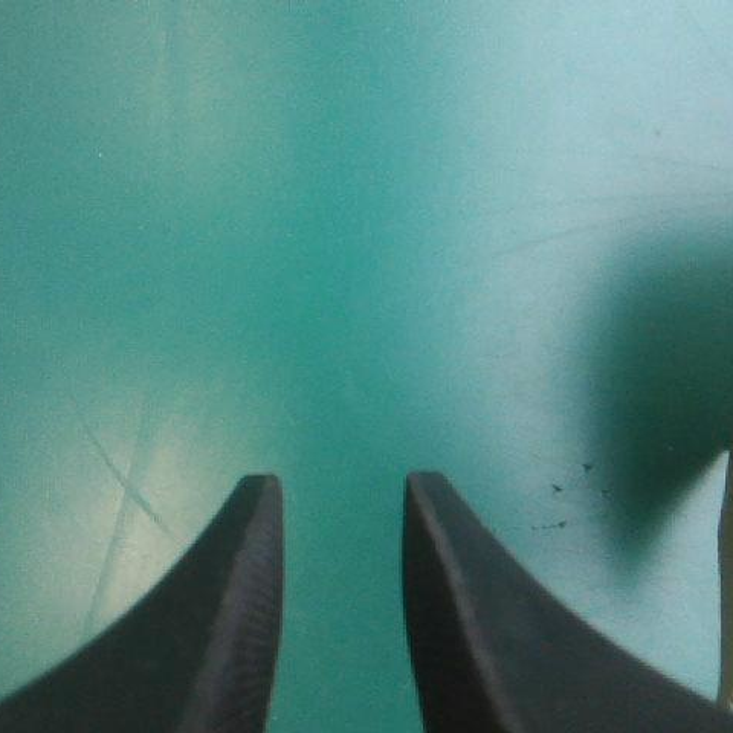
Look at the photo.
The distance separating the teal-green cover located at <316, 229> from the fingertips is 0.182 m.
